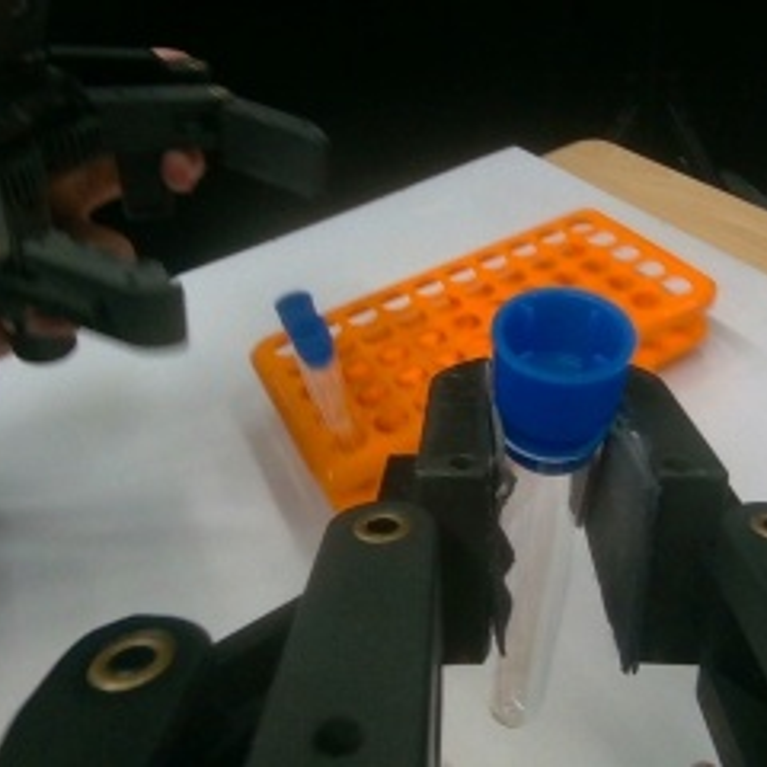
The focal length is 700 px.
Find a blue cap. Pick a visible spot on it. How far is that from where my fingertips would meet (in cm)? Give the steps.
Where the fingertips would meet: at (526, 423), depth: about 11.2 cm
Blue cap: at (564, 340), depth: about 8.2 cm
Ahead = object depth - fingertip depth = 8.2 - 11.2 = -3.0 cm
Right of the fingertips: about 0.2 cm
Down from the fingertips: about -1.1 cm
Distance = sqrt(ahead^2 + right^2 + down^2) = sqrt((-3.0)^2 + 0.2^2 + (-1.1)^2) = 3.2 cm
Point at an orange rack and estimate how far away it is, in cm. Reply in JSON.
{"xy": [413, 327], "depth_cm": 39.1}
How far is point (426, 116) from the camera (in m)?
1.230
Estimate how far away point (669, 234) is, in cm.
52.1
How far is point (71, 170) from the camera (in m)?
0.229
